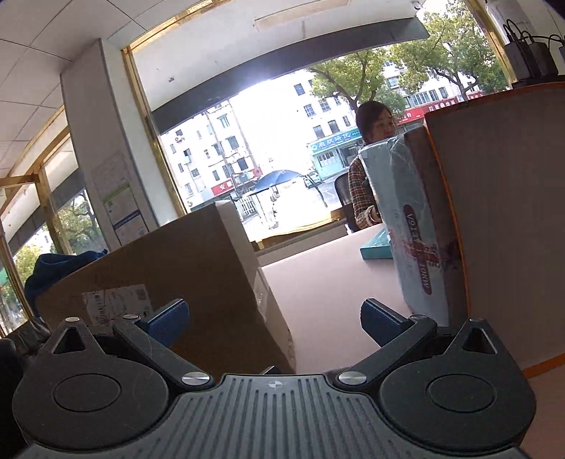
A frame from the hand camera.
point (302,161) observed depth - 363.9 cm
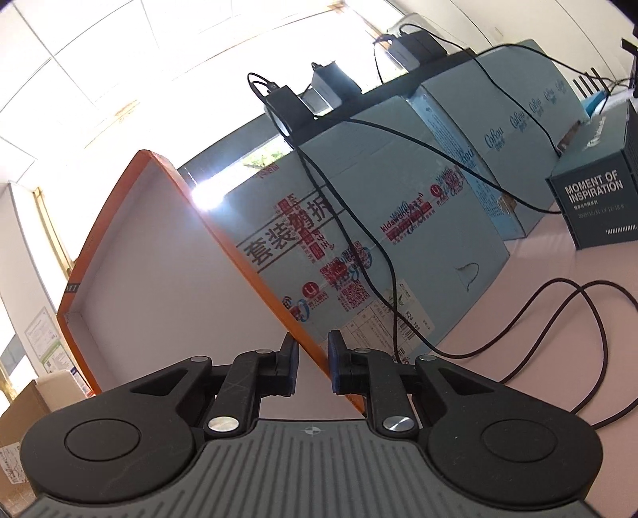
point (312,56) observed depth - 245.4 cm
